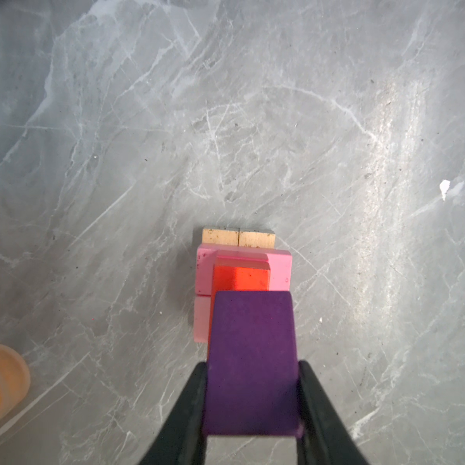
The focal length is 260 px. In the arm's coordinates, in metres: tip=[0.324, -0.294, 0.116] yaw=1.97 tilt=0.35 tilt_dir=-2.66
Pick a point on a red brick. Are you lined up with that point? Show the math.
Red brick: pixel (241, 278)
Going straight down, the gripper lands at: (250, 378)
Gap right in the image ≈ -0.006 m
Gap up in the image ≈ 0.022 m
Image right, in the arm's axes = (cos(yaw), sin(yaw)) = (cos(1.97), sin(1.97)) = (-0.389, 0.921)
Image up, in the arm's axes = (-sin(yaw), cos(yaw)) = (-0.921, -0.389)
Move = gap right · image right + gap up · image up = -0.006 · (-0.389, 0.921) + 0.022 · (-0.921, -0.389) = (-0.018, -0.014) m
Target = tip + move = (0.324, -0.294) + (-0.018, -0.014) = (0.306, -0.308) m
Distance to move = √((-0.018)² + (-0.014)²) = 0.023 m
Lined up (within 0.02 m)? 0.023 ≥ 0.02, so no
